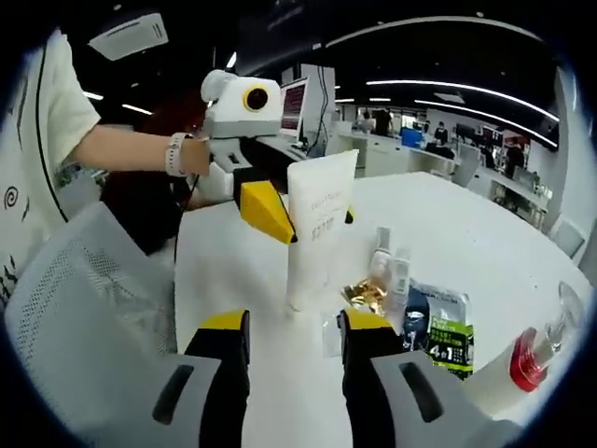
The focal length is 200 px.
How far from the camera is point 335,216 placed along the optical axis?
0.13m

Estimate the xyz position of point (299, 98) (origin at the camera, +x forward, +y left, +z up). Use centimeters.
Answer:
(57.2, -1.6, 42.7)

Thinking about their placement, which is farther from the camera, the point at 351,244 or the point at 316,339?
the point at 351,244

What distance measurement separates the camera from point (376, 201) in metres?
0.53

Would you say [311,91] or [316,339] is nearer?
[316,339]

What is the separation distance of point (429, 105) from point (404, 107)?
2.595 ft

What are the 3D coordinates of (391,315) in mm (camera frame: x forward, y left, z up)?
(208, -119, -113)

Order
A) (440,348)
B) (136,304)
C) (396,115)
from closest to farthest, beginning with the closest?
(440,348), (136,304), (396,115)

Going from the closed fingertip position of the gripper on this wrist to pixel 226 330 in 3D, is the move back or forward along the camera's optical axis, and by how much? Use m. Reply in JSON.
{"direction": "back", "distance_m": 0.048}

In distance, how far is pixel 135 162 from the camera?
21.6cm

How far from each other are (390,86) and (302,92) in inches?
219.64

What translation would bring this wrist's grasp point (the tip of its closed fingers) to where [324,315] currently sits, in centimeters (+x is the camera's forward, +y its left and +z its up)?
(9.3, -2.4, -5.5)

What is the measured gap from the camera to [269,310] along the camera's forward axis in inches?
9.06

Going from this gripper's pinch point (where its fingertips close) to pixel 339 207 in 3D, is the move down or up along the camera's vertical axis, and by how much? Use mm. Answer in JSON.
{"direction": "up", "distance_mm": 67}

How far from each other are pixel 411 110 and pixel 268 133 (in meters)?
5.99

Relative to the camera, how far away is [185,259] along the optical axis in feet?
1.04

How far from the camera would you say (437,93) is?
3498mm

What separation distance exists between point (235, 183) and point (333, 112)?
447.5 centimetres

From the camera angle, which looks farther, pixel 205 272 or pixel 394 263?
pixel 205 272

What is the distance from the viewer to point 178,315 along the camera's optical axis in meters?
0.21

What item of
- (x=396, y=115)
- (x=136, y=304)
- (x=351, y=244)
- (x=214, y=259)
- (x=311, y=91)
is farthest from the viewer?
(x=396, y=115)

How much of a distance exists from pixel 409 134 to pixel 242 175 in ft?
9.04

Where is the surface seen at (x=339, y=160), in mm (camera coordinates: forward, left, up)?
(109, -25, 38)

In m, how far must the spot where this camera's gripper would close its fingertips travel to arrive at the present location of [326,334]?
0.10

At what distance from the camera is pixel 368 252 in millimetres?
327

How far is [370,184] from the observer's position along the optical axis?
26.35 inches

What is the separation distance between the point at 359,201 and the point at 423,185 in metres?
0.41
